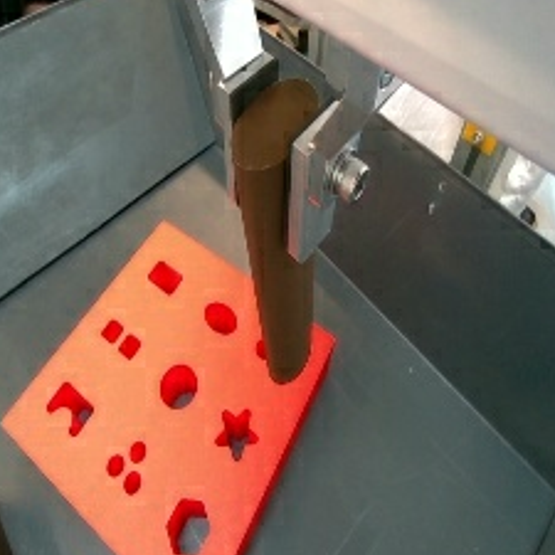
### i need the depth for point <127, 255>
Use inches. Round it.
19 in

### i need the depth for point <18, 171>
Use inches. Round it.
18 in

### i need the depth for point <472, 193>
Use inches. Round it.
14 in

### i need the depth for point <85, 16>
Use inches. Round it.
19 in

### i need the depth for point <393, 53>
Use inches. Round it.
3 in

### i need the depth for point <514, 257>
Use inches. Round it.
13 in

